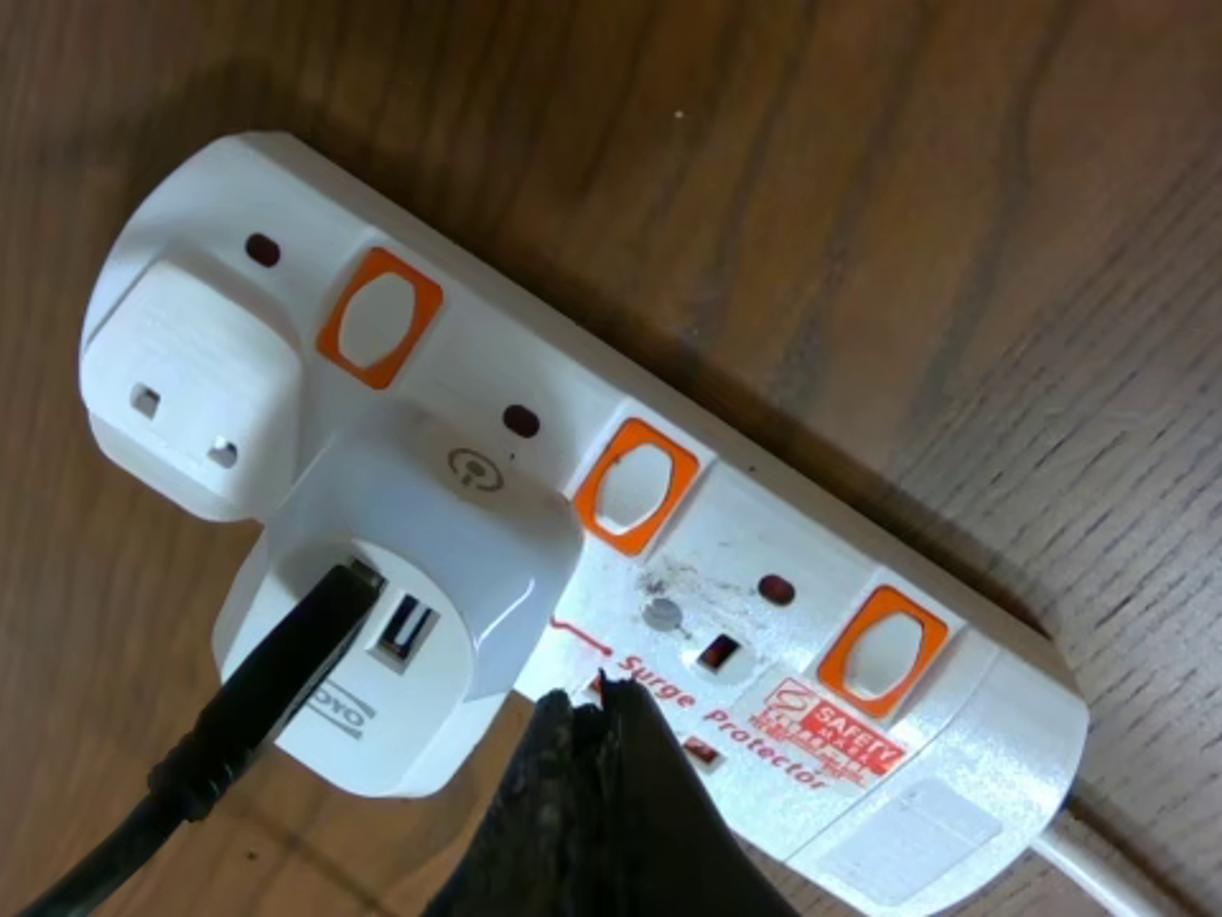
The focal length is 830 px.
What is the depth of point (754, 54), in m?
0.136
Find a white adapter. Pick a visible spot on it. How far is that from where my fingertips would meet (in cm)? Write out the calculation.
Where the fingertips would meet: at (565, 757), depth ≈ 9.5 cm
White adapter: at (566, 513), depth ≈ 13.1 cm
Forward = object depth - fingertip depth = 13.1 - 9.5 = 3.6 cm
Right of the fingertips ≈ 0.0 cm
Down from the fingertips ≈ -2.6 cm
Distance = √(forward² + right² + down²) = √(3.6² + 0.0² + (-2.6)²) = 4.4 cm
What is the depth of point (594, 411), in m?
0.145
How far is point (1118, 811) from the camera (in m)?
0.175
